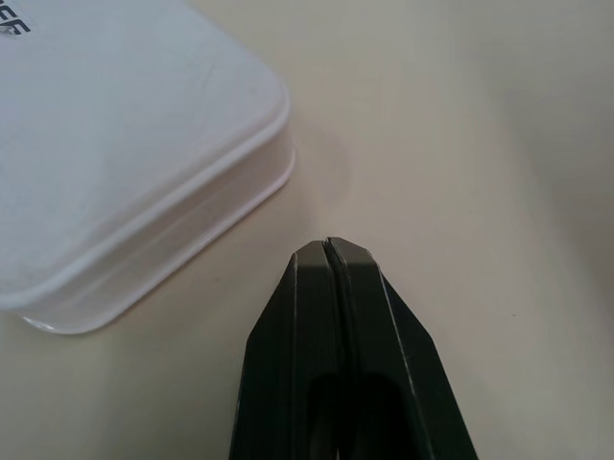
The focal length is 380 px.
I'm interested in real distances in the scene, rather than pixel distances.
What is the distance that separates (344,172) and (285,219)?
2.5 cm

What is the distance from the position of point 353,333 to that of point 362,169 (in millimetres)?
70

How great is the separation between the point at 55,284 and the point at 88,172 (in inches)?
0.99

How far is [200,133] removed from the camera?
0.089m

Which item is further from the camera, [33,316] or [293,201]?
[293,201]

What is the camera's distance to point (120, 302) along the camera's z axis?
0.093m

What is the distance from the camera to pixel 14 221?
78mm

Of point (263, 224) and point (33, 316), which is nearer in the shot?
point (33, 316)

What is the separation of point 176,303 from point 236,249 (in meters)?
0.021

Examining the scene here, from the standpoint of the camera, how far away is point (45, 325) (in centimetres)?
8.6

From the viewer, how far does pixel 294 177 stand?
11.8 cm

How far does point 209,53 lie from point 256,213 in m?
0.046

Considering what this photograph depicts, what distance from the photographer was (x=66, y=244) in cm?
7.6

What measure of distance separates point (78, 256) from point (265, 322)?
41 millimetres

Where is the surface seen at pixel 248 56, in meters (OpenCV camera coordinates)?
(-0.015, -0.048, 0.103)

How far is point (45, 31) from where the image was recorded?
0.354 feet

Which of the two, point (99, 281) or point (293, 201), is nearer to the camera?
point (99, 281)

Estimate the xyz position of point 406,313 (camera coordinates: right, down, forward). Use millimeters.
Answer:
(18, 15, 65)

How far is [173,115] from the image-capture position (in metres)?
0.091

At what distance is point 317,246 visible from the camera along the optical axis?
8.1cm

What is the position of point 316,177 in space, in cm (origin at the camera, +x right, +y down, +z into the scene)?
(0.4, -1.6, 11.8)
